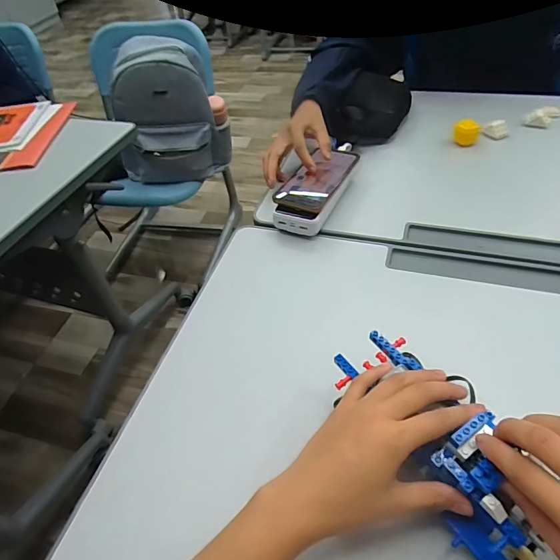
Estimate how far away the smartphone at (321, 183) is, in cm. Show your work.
Opposite edges: (346, 151), (288, 211)
True size across the view ≈ 12.4 cm
Apparent size = √((346 − 288)² + (211 − 151)²) = 83 px
Focal length ≈ 410 px
Distance from the camera = focal length × true size ÷ apparent size = 410 × 12.4 ÷ 83 = 61.3 cm
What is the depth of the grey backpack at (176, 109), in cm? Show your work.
Opposite edges: (169, 37), (169, 184)
True size across the view ≈ 39.1 cm
Apparent size = 184 − 37 = 147 px
Distance from the camera = focal length × true size ÷ apparent size = 410 × 39.1 ÷ 147 = 109.1 cm
